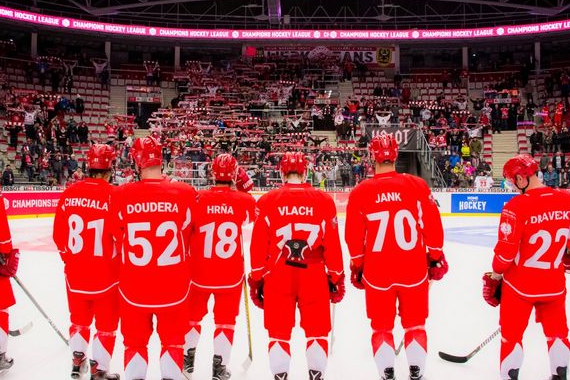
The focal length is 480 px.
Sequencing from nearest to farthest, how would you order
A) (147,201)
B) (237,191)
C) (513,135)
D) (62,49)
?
(147,201) < (237,191) < (513,135) < (62,49)

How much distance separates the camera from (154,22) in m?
29.3

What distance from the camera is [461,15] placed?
27.8 metres

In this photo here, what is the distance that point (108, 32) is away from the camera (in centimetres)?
2594

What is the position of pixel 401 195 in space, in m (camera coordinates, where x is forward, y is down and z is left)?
(3.55, 0.04, -0.86)

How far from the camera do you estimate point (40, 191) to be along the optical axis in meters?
15.5

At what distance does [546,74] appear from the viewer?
27037 millimetres

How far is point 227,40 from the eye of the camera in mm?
27124

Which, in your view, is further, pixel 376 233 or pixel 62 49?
pixel 62 49

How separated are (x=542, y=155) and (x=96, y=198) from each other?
19633 mm

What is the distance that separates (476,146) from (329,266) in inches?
716

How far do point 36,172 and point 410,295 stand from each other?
1697 cm

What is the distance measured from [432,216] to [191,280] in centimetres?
198

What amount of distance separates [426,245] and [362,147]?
16.2 meters

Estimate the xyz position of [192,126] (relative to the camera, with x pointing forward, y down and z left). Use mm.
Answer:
(21843, -2885, 4202)

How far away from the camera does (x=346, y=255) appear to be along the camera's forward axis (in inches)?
377

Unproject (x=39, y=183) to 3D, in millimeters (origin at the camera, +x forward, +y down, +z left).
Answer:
(17014, -230, 8675)

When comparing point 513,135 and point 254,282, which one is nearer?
point 254,282

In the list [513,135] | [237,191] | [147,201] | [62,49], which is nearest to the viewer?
[147,201]

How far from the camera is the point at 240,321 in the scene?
579 centimetres

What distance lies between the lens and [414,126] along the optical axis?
21.9 m

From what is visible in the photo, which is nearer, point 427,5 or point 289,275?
point 289,275

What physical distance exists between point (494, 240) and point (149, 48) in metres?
24.9
